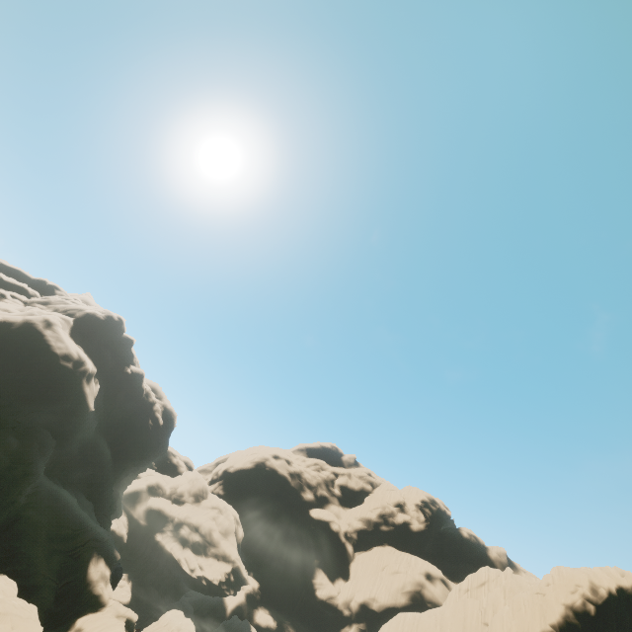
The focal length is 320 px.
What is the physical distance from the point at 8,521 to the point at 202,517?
52.1 metres

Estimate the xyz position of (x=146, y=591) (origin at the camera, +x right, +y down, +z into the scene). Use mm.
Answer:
(-34802, 56516, 64938)

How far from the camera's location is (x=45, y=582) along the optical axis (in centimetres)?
3131

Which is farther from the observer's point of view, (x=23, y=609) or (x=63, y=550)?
(x=63, y=550)

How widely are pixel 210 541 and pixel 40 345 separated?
5920cm

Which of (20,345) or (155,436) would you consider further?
(155,436)

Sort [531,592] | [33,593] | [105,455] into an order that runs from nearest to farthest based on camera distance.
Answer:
1. [33,593]
2. [531,592]
3. [105,455]

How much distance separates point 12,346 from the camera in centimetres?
3500

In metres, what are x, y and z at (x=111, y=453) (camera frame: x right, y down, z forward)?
(-32.24, 21.67, 49.72)

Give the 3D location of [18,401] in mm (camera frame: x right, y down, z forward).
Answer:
(-31387, 9005, 33312)

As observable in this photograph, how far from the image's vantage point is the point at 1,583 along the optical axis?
2348 cm

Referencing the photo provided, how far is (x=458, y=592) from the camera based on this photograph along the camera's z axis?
57188 mm

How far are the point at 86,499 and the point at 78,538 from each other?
8.54 meters

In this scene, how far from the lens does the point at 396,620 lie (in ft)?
176

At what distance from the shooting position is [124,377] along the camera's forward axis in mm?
56219

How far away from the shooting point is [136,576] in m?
64.9

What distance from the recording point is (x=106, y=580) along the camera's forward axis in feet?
118

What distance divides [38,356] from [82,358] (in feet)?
16.4

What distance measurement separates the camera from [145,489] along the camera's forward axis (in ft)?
262

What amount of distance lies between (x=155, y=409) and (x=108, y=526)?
1965 cm

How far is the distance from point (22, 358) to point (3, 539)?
17.5m

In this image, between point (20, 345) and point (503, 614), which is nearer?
point (20, 345)

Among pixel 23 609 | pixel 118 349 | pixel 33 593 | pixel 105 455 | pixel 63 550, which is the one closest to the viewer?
pixel 23 609
